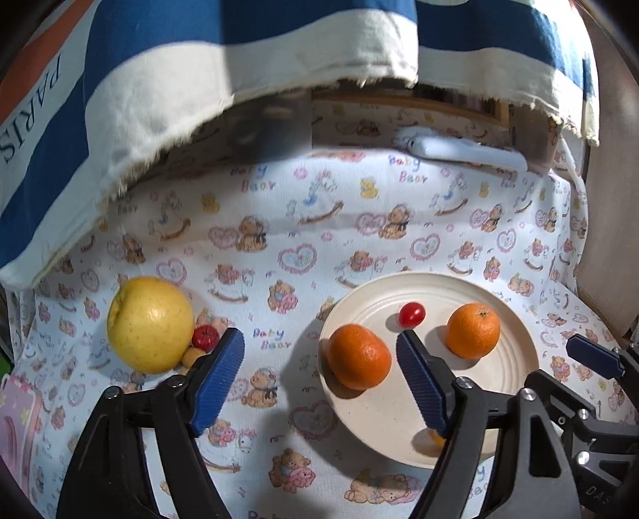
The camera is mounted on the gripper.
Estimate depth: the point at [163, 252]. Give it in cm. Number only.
20.5
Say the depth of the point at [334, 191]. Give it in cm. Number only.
19.2
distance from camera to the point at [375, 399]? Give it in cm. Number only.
15.9
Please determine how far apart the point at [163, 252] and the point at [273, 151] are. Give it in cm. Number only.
14.2
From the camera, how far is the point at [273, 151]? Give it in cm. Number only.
18.5
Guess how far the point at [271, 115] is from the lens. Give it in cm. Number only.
16.8
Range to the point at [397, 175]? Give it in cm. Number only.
19.1
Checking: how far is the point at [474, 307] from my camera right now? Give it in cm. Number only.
17.2
